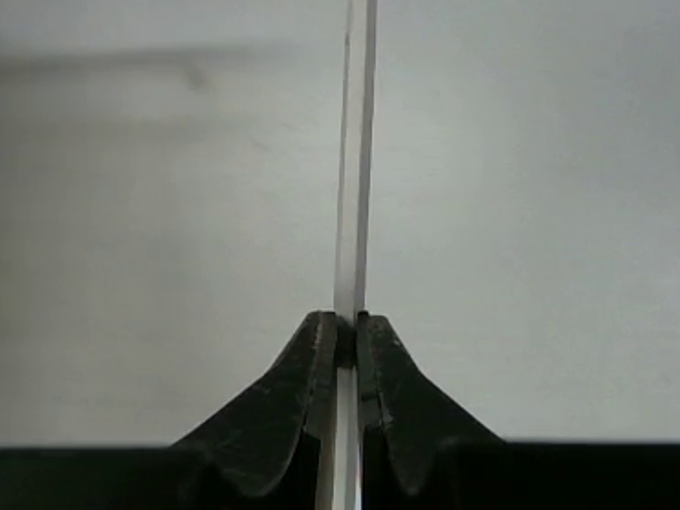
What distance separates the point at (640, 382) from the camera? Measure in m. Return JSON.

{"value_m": 0.320}

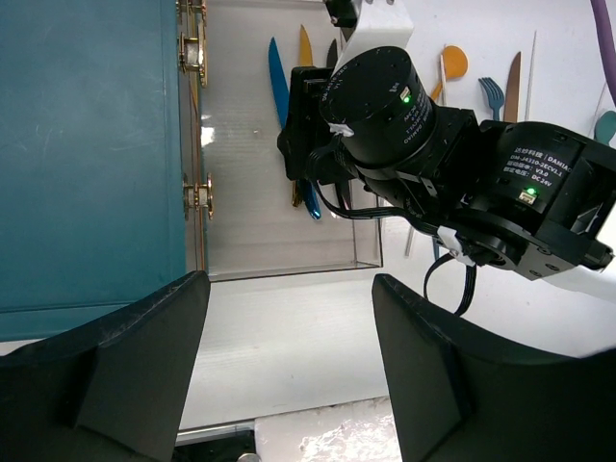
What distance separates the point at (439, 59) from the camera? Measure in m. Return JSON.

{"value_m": 0.485}

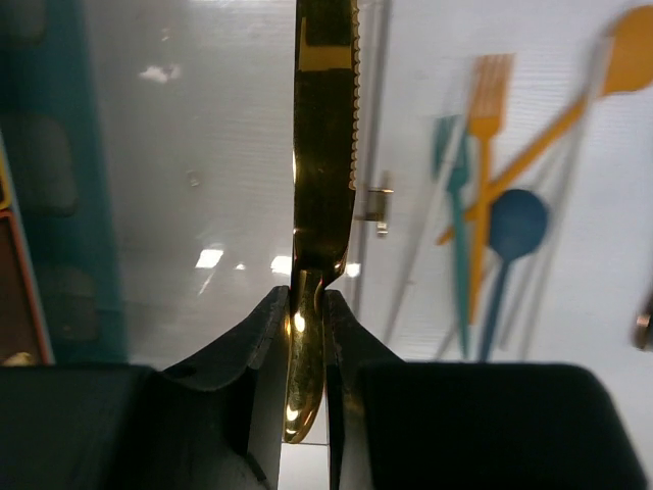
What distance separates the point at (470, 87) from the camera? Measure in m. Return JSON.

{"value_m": 0.236}

